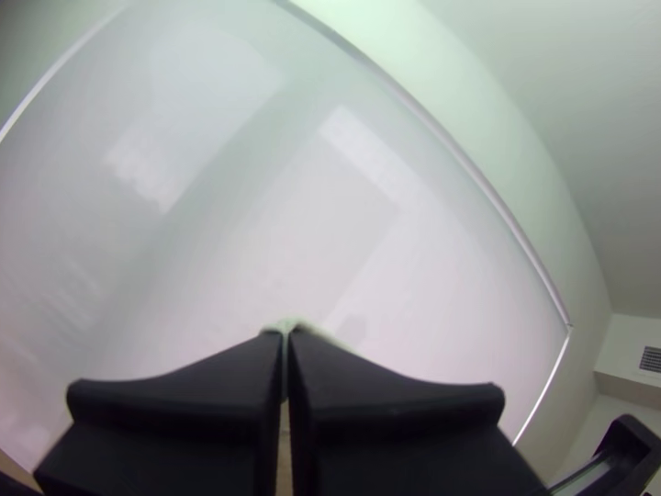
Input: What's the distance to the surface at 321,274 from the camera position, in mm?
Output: 480 millimetres
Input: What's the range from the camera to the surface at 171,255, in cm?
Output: 40.4 centimetres
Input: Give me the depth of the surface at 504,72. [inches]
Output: 23.4 inches
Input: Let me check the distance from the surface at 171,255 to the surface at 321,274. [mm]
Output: 224 millimetres
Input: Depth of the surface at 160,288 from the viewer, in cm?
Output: 39.8 centimetres
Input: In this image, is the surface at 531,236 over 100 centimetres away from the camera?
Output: no
